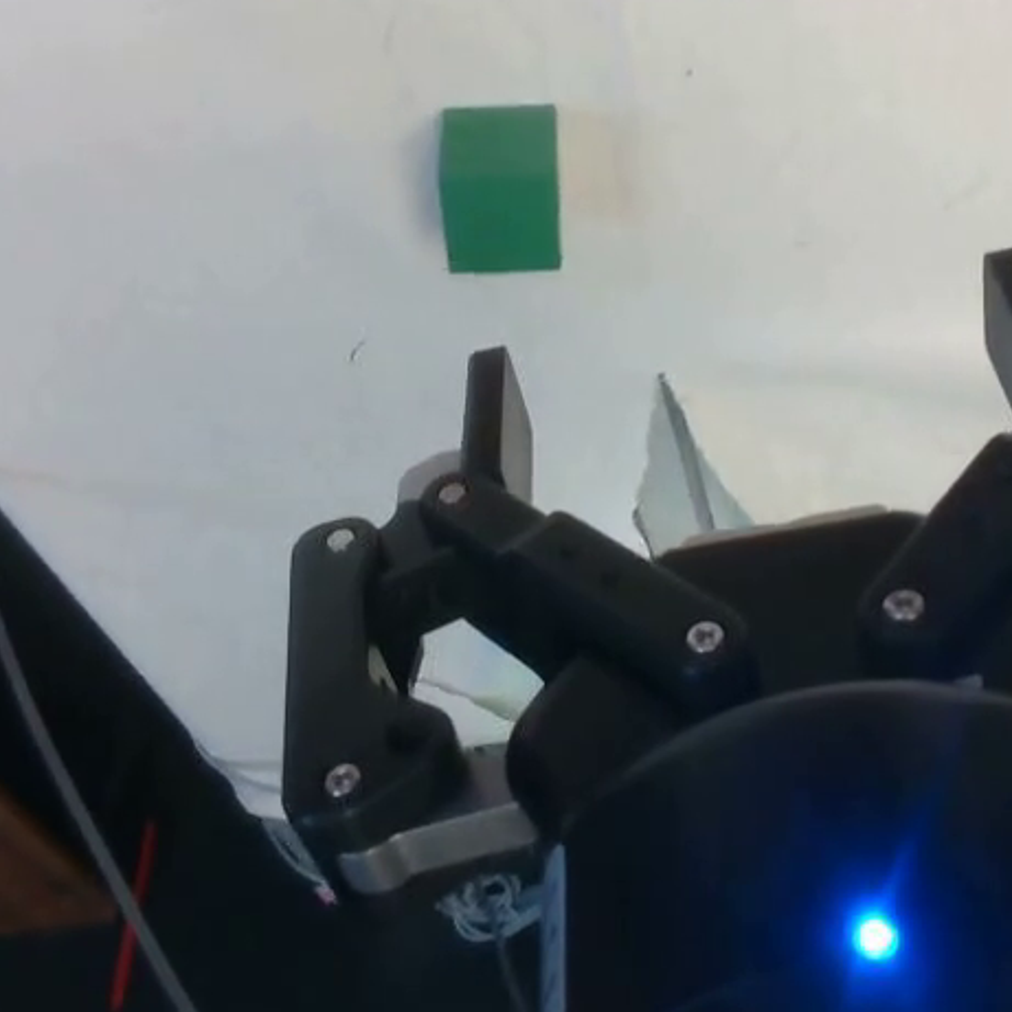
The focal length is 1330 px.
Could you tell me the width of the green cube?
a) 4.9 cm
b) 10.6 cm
a
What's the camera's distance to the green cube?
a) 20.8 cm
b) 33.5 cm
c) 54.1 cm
c
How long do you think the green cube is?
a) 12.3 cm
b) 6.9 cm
b
